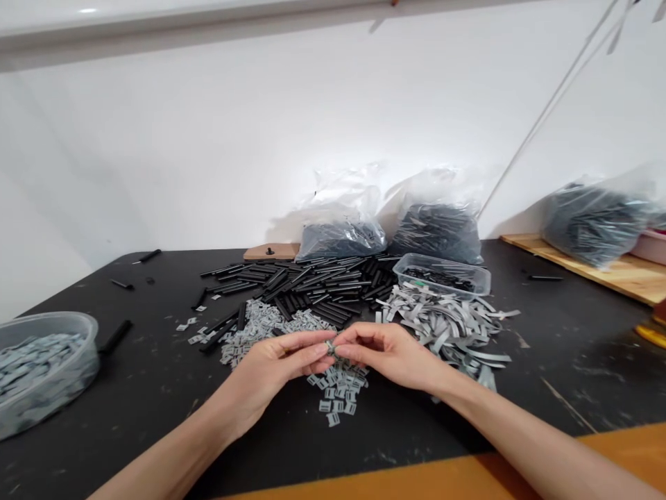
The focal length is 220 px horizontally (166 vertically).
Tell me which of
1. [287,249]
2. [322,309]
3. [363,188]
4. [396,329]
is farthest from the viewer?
[287,249]

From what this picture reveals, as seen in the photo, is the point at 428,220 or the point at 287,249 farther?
the point at 287,249

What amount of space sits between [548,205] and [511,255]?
23.7 centimetres

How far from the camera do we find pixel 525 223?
70.4cm

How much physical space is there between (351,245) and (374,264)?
84 mm

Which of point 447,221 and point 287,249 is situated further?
point 287,249

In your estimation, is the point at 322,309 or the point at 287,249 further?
the point at 287,249

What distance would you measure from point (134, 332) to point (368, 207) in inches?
20.82

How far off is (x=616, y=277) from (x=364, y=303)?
0.607 metres

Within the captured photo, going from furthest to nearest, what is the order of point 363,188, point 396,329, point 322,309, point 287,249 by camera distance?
point 287,249
point 363,188
point 322,309
point 396,329

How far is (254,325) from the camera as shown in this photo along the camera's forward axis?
0.361 metres

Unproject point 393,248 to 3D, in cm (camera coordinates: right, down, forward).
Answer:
(16.9, -0.5, 60.5)

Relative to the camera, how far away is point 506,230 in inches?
28.77

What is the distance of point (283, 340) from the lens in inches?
10.27

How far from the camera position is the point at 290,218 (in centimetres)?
62.5

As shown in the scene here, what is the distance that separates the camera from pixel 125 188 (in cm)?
65.3

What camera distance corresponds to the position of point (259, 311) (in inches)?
15.30

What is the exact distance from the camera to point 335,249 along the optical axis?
544 mm

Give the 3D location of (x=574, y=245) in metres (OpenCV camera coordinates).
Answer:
(0.639, -0.014, 0.553)

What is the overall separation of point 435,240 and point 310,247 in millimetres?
300

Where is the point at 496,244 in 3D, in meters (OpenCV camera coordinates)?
(0.555, -0.024, 0.721)

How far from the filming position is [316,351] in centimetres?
25.6

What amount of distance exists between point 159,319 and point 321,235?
1.231 ft
